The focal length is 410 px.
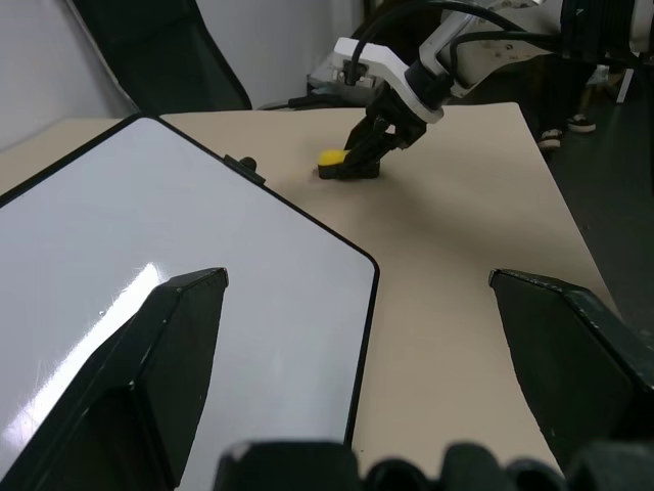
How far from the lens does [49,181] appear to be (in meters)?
0.202

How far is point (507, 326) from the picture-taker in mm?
95

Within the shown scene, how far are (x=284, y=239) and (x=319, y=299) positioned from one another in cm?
4.9

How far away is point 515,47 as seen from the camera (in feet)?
1.008

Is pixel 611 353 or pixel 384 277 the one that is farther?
pixel 384 277

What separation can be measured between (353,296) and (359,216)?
142 mm

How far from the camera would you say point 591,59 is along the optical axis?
0.278 m

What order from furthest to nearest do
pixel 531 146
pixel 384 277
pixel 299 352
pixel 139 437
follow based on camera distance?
1. pixel 531 146
2. pixel 384 277
3. pixel 299 352
4. pixel 139 437

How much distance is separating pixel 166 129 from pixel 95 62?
0.790 m

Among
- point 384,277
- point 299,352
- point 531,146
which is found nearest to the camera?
point 299,352

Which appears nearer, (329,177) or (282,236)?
(282,236)

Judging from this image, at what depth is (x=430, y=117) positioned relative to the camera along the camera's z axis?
37.2cm

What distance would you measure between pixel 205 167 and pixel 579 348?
252 mm

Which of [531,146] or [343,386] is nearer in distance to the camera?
[343,386]

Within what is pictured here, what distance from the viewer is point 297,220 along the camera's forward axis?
29.8 cm

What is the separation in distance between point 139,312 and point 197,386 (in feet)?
0.065

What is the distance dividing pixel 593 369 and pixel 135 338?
0.245ft

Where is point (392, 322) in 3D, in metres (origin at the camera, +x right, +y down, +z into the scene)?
(0.049, 0.055, 0.300)

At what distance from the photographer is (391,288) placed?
328 mm

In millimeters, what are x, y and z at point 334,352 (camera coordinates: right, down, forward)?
(4, 63, 245)

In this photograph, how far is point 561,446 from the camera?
0.073 metres

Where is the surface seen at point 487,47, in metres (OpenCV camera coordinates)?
(0.129, -0.163, 0.319)

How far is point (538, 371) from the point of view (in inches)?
3.16
